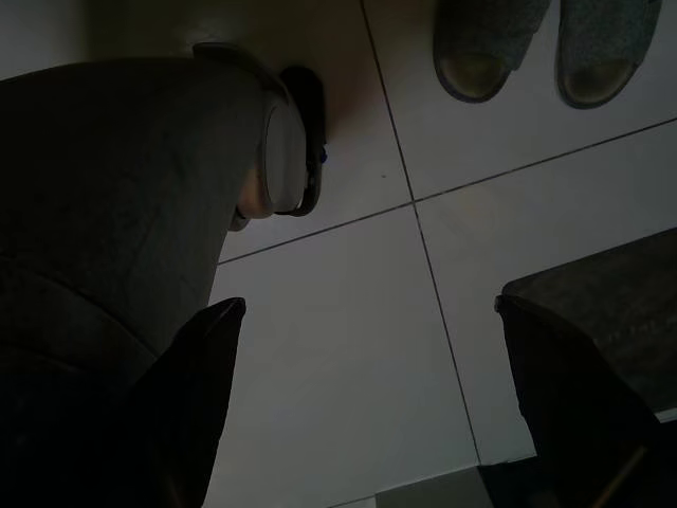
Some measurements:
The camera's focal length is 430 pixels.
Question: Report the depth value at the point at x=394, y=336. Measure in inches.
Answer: 25.3 inches

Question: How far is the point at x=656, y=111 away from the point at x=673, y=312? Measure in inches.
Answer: 11.3 inches

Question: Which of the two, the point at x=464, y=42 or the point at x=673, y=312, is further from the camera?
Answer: the point at x=673, y=312

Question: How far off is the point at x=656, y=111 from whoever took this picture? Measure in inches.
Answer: 20.0 inches

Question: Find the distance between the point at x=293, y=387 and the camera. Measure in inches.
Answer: 26.7 inches

